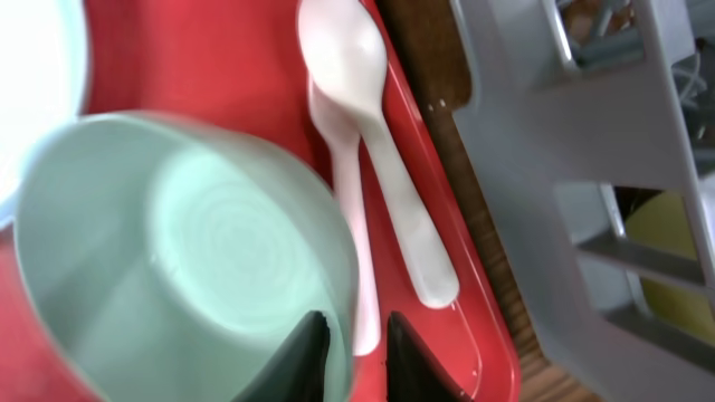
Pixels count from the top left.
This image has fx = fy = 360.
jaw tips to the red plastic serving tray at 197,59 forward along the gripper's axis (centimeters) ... 9.8
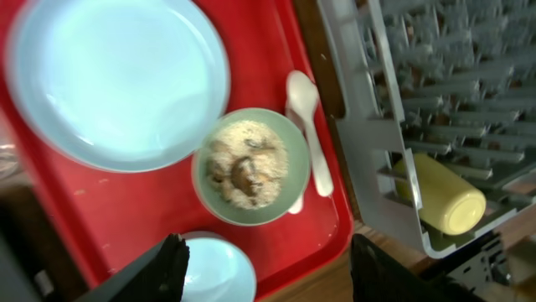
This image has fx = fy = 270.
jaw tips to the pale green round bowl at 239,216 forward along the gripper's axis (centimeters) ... 15.8
